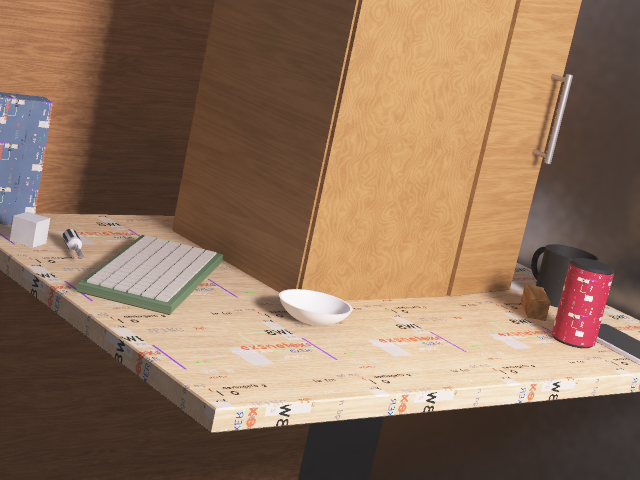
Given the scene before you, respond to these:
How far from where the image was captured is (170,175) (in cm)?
262.8

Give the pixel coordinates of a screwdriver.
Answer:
[73,242]

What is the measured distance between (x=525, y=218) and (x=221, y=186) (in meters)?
0.502

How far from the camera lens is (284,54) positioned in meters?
2.079

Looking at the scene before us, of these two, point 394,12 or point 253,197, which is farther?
point 253,197

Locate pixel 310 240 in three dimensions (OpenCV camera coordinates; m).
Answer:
(-0.013, 0.001, 2.041)

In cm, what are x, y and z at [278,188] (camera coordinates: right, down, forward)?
(-6.0, -7.5, 209.1)

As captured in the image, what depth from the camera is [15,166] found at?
211.7 cm

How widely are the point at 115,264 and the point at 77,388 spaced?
718 mm

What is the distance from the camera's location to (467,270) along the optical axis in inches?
89.02

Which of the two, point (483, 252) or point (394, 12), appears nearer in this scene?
point (394, 12)

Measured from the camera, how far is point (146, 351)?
5.707ft

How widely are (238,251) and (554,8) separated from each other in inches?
23.92

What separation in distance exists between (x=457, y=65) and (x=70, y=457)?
1.108m

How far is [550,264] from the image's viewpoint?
232.6 centimetres

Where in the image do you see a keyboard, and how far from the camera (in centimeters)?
(151, 274), 199.0 centimeters

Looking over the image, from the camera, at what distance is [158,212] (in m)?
2.638

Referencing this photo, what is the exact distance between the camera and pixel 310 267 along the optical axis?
6.739ft
